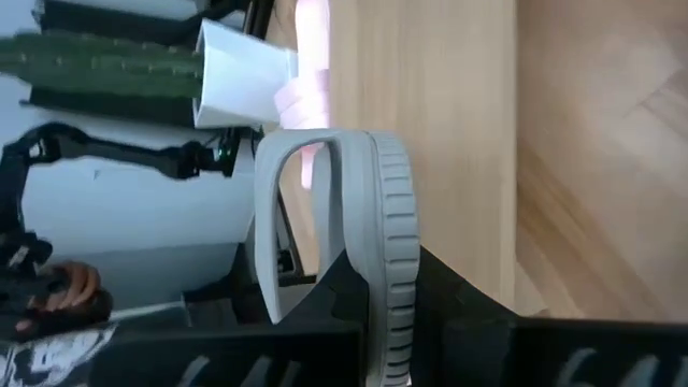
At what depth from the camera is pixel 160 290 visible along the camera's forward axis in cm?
372.2

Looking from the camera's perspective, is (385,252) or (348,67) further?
(348,67)

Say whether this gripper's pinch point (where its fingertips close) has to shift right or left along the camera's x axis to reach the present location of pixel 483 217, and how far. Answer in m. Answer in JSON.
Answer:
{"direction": "right", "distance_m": 0.063}

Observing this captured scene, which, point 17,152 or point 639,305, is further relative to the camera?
point 17,152

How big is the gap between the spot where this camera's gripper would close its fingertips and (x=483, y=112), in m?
0.121

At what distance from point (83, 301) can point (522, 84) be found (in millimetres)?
756

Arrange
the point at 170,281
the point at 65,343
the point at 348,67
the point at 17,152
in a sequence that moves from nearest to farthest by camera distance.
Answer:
the point at 348,67 < the point at 65,343 < the point at 17,152 < the point at 170,281

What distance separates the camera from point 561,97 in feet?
0.648

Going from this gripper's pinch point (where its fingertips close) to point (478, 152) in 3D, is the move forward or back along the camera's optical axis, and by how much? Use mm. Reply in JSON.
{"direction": "forward", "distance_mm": 85}

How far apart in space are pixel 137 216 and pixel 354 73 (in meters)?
3.508

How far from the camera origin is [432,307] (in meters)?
0.071

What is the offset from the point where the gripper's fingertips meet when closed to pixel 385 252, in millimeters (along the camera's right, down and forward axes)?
(-2, -5, -26)

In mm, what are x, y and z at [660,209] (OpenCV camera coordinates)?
(144, 7, 160)

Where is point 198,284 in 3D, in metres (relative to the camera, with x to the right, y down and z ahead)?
(-1.700, 1.013, 3.885)

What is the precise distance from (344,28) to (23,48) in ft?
1.212

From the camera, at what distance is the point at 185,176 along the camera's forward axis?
872 millimetres

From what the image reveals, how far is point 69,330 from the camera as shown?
0.613 m

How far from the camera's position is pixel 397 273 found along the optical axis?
0.082 metres

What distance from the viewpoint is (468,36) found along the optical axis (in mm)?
199

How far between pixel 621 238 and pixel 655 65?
0.084 metres

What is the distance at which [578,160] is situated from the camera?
0.623ft

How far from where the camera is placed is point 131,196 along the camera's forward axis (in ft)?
9.820

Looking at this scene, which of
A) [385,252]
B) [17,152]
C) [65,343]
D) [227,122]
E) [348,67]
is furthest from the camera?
[17,152]

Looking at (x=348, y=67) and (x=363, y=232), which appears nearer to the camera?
(x=363, y=232)

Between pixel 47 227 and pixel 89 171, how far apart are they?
0.784 m

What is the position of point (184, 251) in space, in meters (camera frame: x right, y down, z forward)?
(-1.766, 0.608, 3.696)

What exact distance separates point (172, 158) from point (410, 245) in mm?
890
